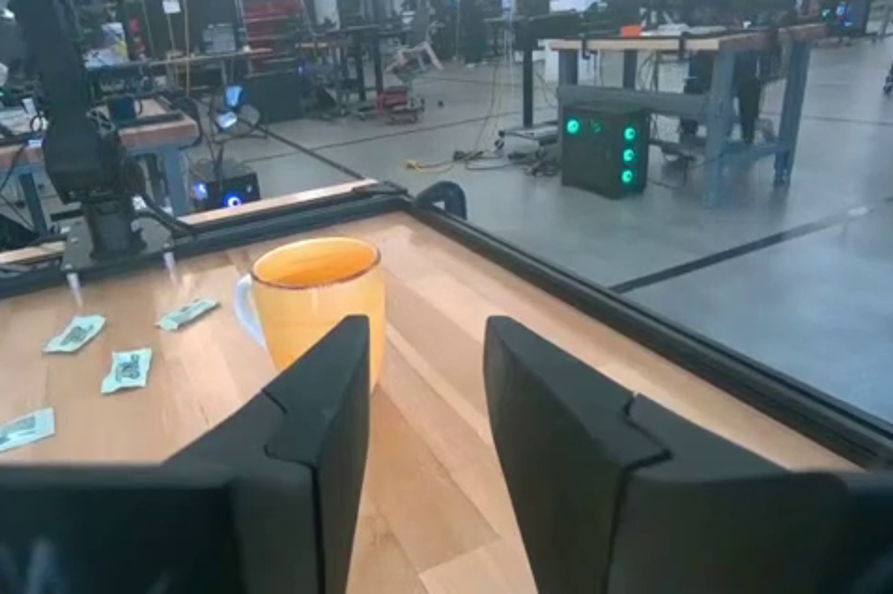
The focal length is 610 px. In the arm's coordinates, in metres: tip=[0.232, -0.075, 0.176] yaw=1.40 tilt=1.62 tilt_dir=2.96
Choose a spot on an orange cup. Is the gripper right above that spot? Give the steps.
Orange cup: pixel (320, 296)
Spot straight below the gripper: below the picture
Gap right in the picture: about -0.050 m
Gap up in the picture: about 0.247 m
Picture right, in the arm's axes = (cos(yaw), sin(yaw)) = (cos(1.40), sin(1.40)) = (0.170, 0.985)
Picture up, in the arm's axes = (-sin(yaw), cos(yaw)) = (-0.985, 0.170)
Move = gap right * picture right + gap up * picture up = -0.050 * (0.170, 0.985) + 0.247 * (-0.985, 0.170) = (-0.252, -0.007) m
New position = tip + move = (0.232, -0.075) + (-0.252, -0.007) = (-0.020, -0.082) m
Length of the move = sqrt((-0.252)^2 + (-0.007)^2) = 0.252 m
Lined up (within 0.02 m)? 0.252 >= 0.02, so no
